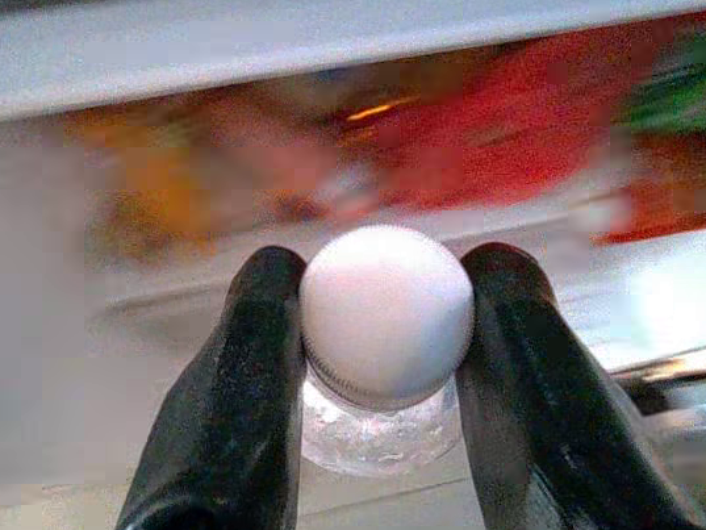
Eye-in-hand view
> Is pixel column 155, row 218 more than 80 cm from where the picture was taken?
No
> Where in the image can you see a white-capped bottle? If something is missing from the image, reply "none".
column 385, row 318
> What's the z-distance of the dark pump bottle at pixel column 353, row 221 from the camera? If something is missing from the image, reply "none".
none
